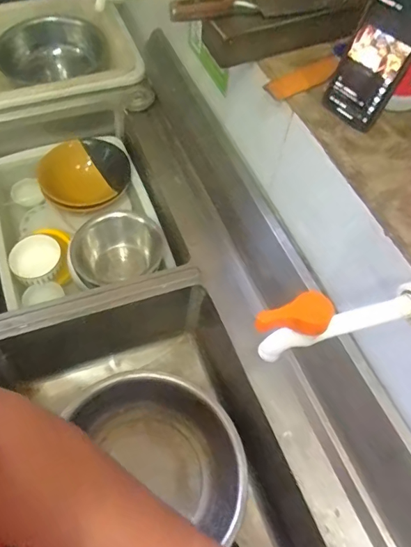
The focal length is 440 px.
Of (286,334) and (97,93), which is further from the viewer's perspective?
(97,93)

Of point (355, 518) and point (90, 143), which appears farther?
point (90, 143)

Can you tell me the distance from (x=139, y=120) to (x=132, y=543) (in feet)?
3.131

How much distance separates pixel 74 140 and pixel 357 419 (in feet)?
2.917

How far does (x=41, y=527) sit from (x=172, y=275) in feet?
1.819

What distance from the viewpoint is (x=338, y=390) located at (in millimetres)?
685

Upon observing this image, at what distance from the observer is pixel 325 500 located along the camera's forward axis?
656 millimetres

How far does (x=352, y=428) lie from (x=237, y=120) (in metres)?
0.528

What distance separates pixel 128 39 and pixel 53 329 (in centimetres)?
83.5

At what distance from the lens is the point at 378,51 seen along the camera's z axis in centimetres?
54.8

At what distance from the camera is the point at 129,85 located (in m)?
1.084

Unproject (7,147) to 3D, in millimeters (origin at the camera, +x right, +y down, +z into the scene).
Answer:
(-509, -325, 1075)

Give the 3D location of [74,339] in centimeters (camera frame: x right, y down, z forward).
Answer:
(-25.1, 12.5, 81.4)

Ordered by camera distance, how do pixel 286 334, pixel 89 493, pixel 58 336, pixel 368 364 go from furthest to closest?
pixel 58 336
pixel 368 364
pixel 286 334
pixel 89 493

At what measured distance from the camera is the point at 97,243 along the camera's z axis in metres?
0.939

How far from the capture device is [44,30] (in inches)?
47.53

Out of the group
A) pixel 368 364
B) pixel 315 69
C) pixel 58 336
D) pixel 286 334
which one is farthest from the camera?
pixel 58 336

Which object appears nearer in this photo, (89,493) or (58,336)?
(89,493)

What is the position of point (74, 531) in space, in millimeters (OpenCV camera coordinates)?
(-103, 202, 335)

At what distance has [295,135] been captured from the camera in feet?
2.127

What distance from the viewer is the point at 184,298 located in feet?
2.764

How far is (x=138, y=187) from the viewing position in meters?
1.017

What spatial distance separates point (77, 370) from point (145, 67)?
76.4 cm
